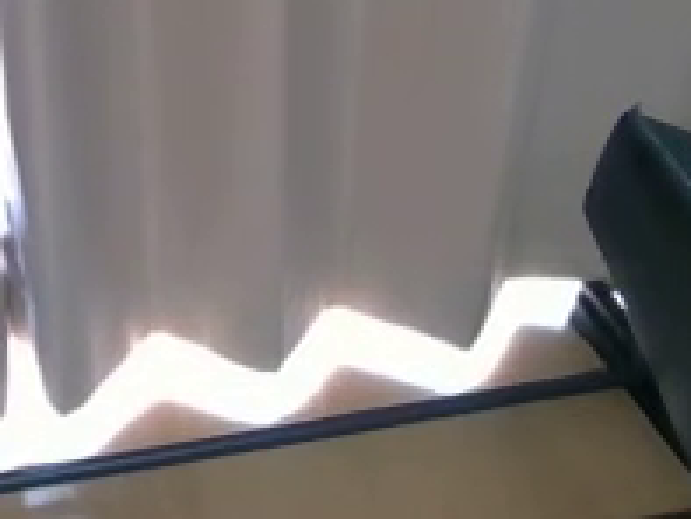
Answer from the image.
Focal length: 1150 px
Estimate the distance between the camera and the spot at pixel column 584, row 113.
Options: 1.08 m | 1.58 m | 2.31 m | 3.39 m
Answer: 1.08 m
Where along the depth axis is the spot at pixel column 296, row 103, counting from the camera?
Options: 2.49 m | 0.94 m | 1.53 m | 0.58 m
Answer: 0.94 m
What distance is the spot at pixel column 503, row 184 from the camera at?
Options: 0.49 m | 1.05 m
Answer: 1.05 m
